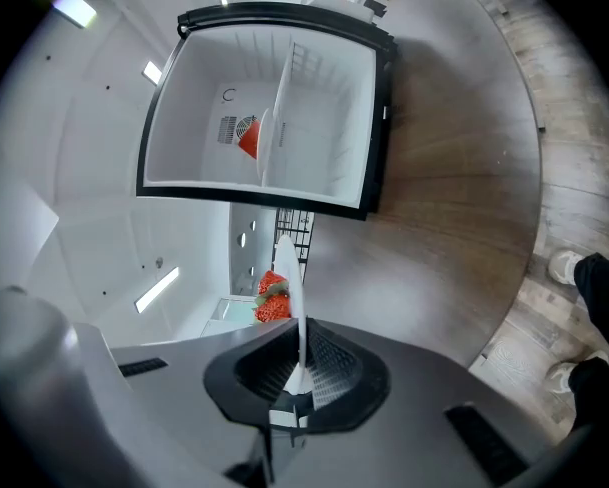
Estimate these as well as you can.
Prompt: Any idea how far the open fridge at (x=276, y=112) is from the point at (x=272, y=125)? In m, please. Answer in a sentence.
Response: The actual distance between the open fridge at (x=276, y=112) and the point at (x=272, y=125) is close to 0.032 metres.

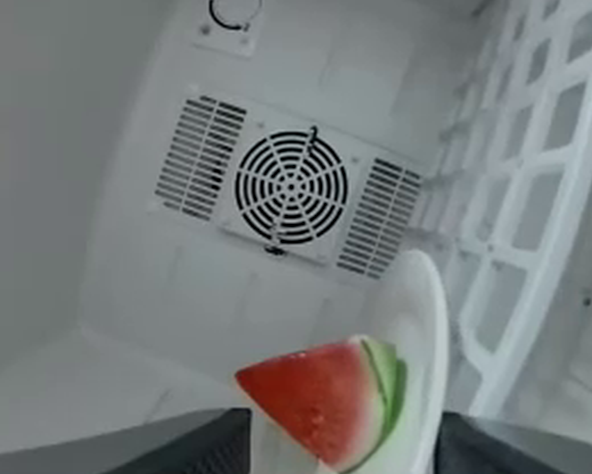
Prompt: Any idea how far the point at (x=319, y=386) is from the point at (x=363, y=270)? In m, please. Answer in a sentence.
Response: The actual distance between the point at (x=319, y=386) and the point at (x=363, y=270) is close to 0.151 metres.

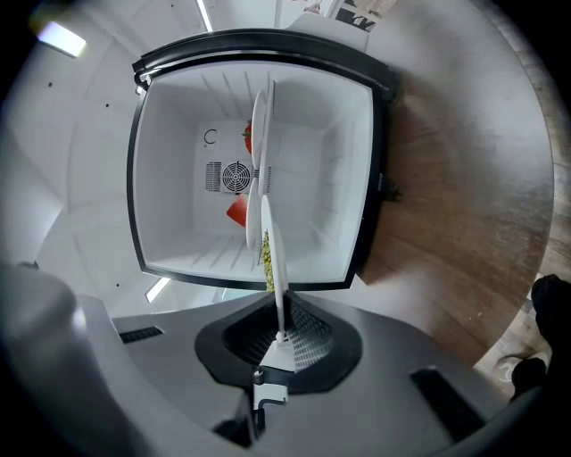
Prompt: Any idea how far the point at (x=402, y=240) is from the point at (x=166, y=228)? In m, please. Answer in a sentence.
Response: The actual distance between the point at (x=402, y=240) and the point at (x=166, y=228) is close to 0.486 metres.

